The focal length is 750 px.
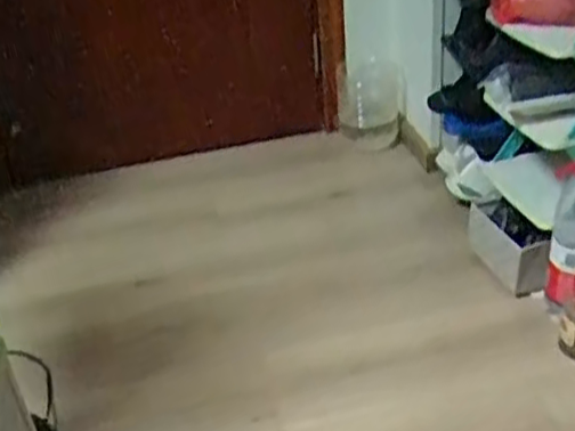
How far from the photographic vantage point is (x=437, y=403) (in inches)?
44.80

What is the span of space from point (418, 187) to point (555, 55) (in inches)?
23.78

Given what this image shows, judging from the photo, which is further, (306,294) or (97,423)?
(306,294)

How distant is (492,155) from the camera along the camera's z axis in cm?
147.5

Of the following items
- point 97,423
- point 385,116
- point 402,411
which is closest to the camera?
point 402,411

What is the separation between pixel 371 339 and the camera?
122.4 centimetres

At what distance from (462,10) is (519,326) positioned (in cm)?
65.6

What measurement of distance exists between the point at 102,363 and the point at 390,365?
0.48 metres

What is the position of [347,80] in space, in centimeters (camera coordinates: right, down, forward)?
(14.7, -33.1, 183.2)

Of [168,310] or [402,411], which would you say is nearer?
[402,411]

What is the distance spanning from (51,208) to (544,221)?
899 millimetres

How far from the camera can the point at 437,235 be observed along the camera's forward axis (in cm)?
156.3

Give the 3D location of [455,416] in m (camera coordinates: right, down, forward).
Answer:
(0.252, 0.301, 1.120)

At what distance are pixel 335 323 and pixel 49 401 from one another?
1.598ft

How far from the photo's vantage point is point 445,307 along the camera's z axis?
1339mm

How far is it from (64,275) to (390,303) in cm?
60.1

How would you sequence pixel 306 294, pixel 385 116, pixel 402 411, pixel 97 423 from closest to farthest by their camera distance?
pixel 402 411 < pixel 97 423 < pixel 306 294 < pixel 385 116

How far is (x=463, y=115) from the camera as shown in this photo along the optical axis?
1569 mm

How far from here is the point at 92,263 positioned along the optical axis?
4.522ft

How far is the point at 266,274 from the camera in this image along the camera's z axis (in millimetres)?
1460

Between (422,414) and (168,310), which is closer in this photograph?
(422,414)

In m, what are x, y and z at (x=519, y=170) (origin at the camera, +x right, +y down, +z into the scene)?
(0.447, -0.087, 1.441)

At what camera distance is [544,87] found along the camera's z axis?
120.9 centimetres
